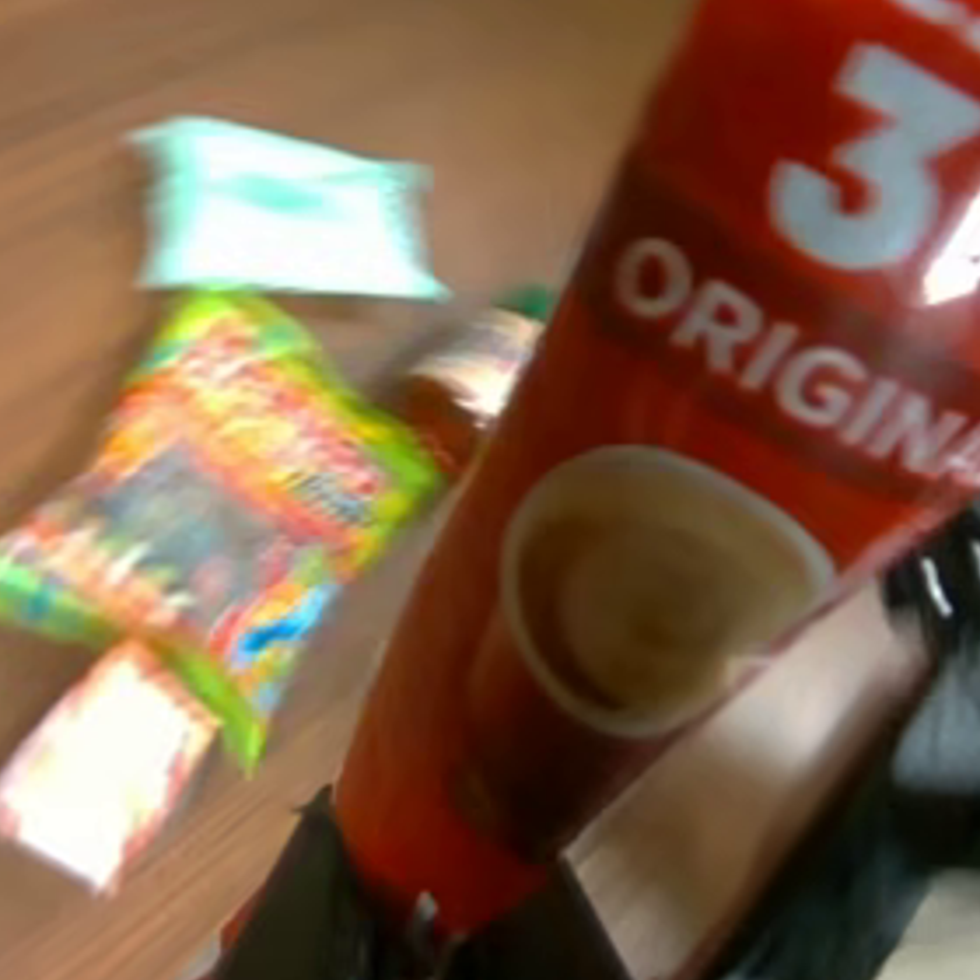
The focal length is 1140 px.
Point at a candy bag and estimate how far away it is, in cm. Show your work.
Position in the image: (250, 484)
Edges: (102, 448), (331, 596)
Size in pixels = √((331 - 102)² + (596 - 448)²) = 273 px
Actual size ≈ 11.1 cm
Distance = focal length × actual size / size in pixels = 1140 × 11.1 / 273 = 46.4 cm
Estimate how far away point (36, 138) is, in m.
0.49
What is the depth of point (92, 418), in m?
0.48
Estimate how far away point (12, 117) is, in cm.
49.0
